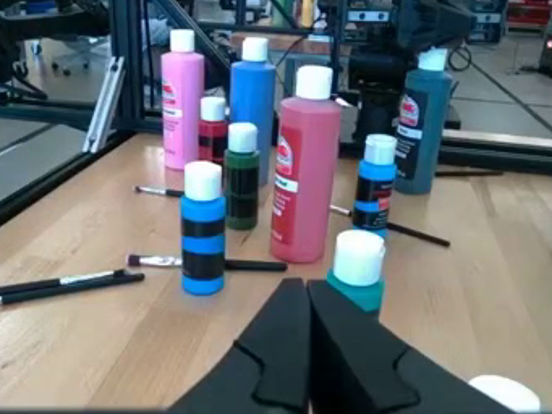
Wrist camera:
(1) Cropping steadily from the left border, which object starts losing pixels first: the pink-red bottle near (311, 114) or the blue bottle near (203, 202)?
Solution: the blue bottle
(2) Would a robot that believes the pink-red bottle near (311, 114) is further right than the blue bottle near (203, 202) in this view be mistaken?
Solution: no
